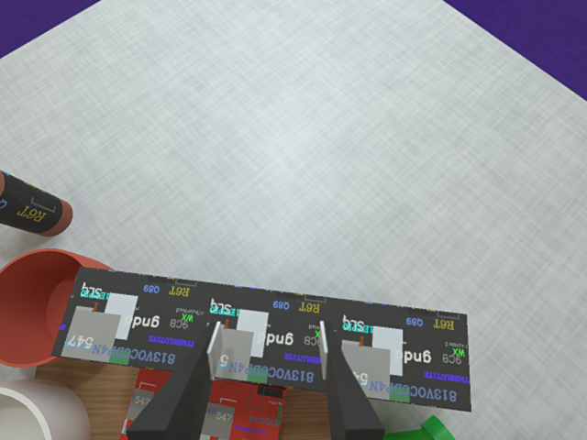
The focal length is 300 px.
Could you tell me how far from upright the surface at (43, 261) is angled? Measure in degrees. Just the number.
2
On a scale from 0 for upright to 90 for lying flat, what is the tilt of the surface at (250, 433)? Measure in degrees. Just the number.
90
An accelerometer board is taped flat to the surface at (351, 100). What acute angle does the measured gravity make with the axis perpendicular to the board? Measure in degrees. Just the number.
0
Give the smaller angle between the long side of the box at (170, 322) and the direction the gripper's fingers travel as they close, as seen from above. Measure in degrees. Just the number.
7
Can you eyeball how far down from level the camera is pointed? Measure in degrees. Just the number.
73
